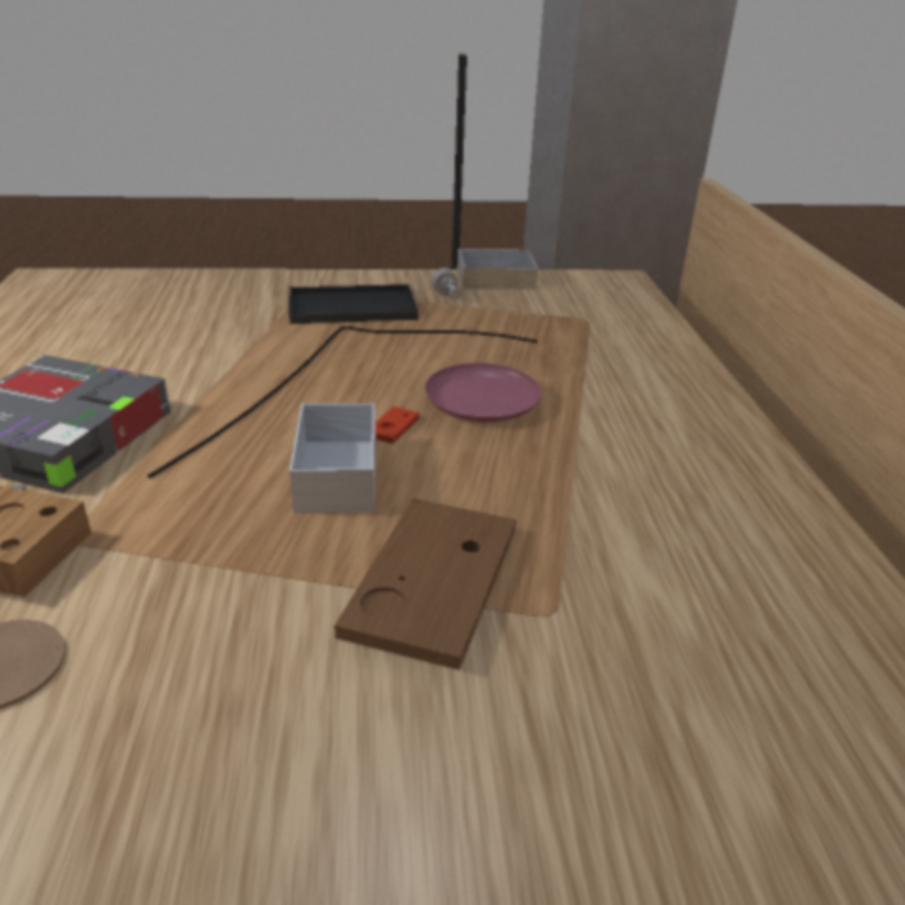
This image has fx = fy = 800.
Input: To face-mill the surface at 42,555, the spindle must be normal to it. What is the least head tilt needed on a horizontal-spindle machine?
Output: About 1°
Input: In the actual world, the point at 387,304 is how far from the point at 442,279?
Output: About 9.5 centimetres
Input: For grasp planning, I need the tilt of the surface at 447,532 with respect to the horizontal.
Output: About 0°
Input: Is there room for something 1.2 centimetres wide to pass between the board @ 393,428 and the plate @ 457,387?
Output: Yes
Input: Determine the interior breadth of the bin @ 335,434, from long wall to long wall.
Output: About 7.1 centimetres
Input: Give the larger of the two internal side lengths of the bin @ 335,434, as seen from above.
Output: About 12.1 centimetres
